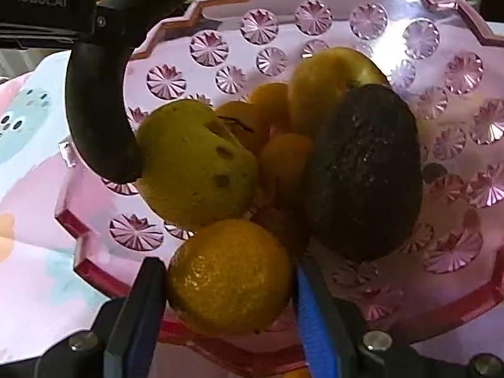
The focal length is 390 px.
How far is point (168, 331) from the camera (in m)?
0.13
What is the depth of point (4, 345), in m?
0.22
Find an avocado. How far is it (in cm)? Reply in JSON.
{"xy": [361, 175], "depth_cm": 13.9}
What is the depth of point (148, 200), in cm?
18.9
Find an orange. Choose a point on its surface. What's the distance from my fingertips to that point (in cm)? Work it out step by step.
Where the fingertips would meet: at (231, 273), depth ~ 12.9 cm
Orange: at (228, 283), depth ~ 10.5 cm
Forward = object depth - fingertip depth = 10.5 - 12.9 = -2.4 cm
Right of the fingertips ~ -0.1 cm
Down from the fingertips ~ -0.4 cm
Straight-line distance = sqrt(forward**2 + right**2 + down**2) = sqrt((-2.4)**2 + (-0.1)**2 + (-0.4)**2) = 2.4 cm
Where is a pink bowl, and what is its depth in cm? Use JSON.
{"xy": [491, 150], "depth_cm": 16.7}
